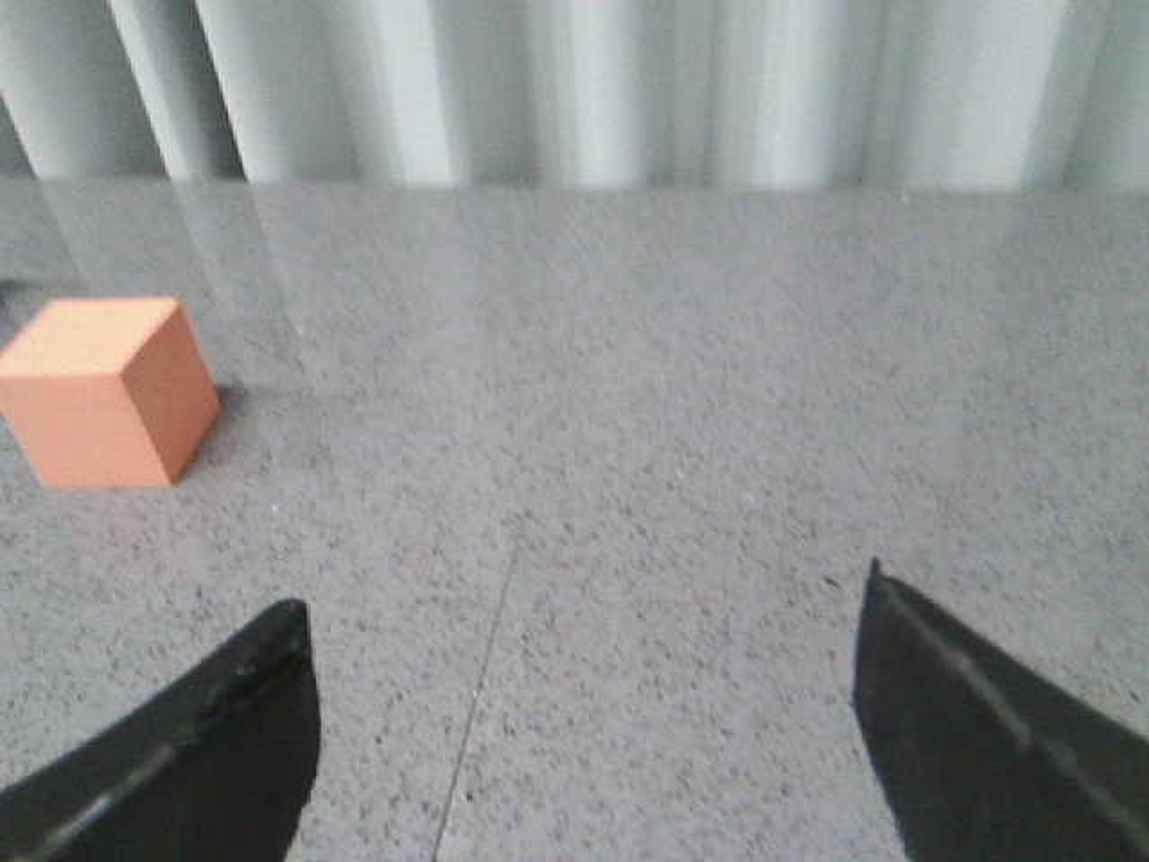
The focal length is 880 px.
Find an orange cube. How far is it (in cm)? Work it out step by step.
Pixel: (110, 403)
Opposite edges: (109, 299), (109, 485)
Apparent span = 485 - 299 = 186 px
Physical span ≈ 8.5 cm
Depth = focal length · physical span / apparent span = 880 · 8.5 / 186 = 40.2 cm
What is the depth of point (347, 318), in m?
0.509
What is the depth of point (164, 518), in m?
0.382
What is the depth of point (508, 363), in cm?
46.3
